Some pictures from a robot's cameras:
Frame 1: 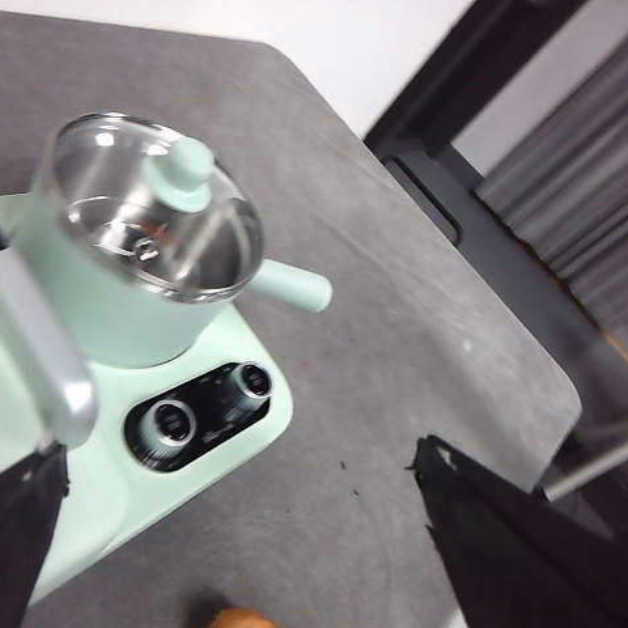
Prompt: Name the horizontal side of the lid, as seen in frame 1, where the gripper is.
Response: right

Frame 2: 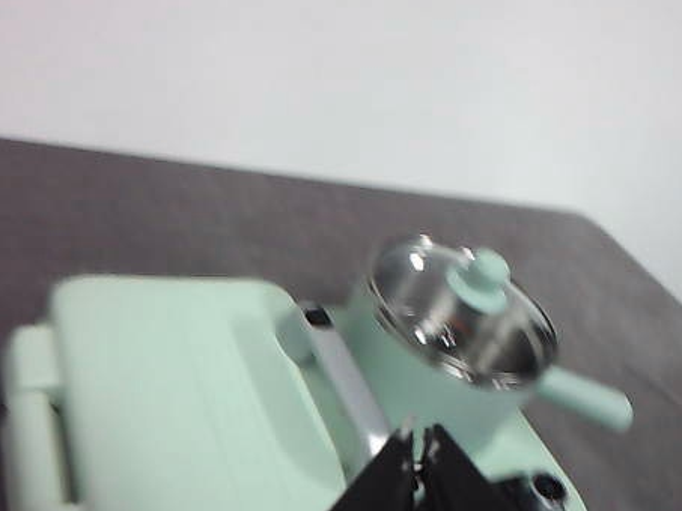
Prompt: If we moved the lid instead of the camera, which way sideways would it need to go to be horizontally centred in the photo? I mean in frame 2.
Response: left

